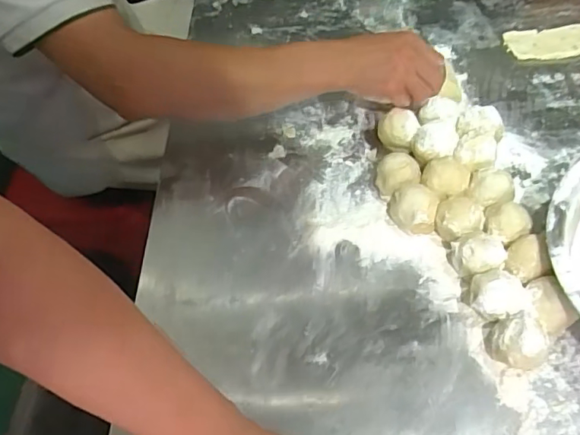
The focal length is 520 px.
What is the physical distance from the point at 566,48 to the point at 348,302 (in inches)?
20.06

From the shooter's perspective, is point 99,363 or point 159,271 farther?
point 159,271

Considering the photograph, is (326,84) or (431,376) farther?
(326,84)

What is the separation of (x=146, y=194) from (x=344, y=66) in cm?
61.8

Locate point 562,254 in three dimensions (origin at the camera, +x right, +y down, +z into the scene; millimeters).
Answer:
(255, 35, 475)

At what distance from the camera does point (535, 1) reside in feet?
2.62

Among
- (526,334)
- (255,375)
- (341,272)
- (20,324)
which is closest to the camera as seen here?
(20,324)

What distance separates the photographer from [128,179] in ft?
3.18

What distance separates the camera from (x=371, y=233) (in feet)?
1.97

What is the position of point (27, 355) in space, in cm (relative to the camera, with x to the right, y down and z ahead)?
(-16.6, 8.7, 33.7)

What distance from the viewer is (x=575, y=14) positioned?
2.565 feet

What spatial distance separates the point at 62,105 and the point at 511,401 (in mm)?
770

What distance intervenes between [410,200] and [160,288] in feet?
0.97

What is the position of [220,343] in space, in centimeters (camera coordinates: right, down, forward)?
(-7.2, 13.2, 54.9)

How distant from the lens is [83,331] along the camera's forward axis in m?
0.34

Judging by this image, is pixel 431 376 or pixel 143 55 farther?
pixel 143 55

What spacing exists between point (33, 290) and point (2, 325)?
3.2 centimetres

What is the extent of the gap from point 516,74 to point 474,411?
0.47 meters

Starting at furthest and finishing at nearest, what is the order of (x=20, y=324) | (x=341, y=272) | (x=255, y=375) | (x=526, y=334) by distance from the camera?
(x=341, y=272) → (x=255, y=375) → (x=526, y=334) → (x=20, y=324)

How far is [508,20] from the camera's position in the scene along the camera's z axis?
0.79 metres

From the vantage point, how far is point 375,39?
61.3cm

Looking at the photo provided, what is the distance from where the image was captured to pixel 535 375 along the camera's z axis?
1.627ft

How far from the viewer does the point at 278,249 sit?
1.985ft
